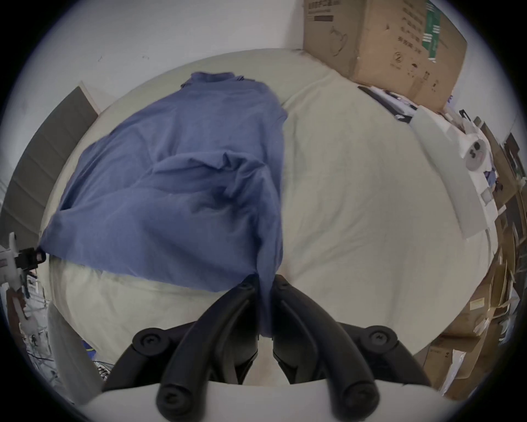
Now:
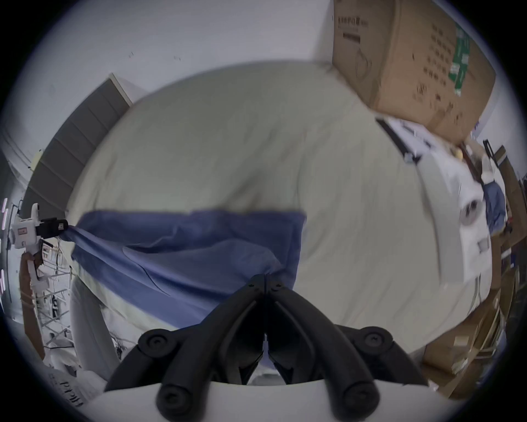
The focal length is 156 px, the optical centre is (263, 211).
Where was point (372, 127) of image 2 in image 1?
[358, 92]
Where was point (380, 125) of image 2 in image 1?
[364, 91]
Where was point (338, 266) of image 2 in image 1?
[375, 224]
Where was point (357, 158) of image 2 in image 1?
[353, 115]
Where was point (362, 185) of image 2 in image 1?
[367, 137]
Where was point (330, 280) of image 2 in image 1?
[371, 243]
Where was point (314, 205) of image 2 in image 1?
[325, 156]
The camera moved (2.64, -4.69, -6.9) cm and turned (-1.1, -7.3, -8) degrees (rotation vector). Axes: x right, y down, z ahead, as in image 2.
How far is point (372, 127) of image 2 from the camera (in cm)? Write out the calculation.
Same point in image 1: (358, 92)
Lens distortion: too large to triangulate
Estimated depth ≈ 29.4 cm
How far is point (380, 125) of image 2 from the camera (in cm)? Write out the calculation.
Same point in image 1: (364, 91)
Lens distortion: too large to triangulate
Estimated depth ≈ 29.6 cm
